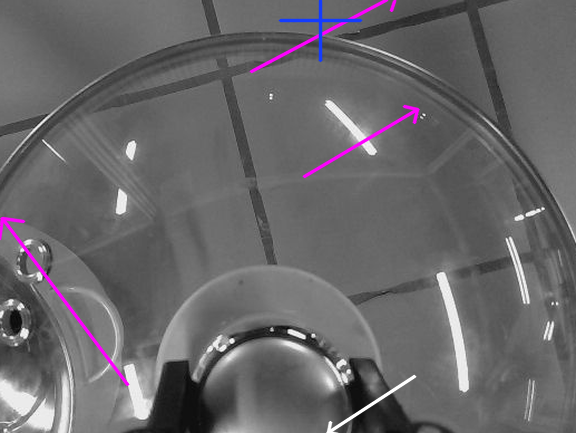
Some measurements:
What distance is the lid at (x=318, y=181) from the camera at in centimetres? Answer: roughly 47.2cm
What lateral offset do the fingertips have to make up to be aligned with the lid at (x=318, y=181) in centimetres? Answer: right 6.8cm
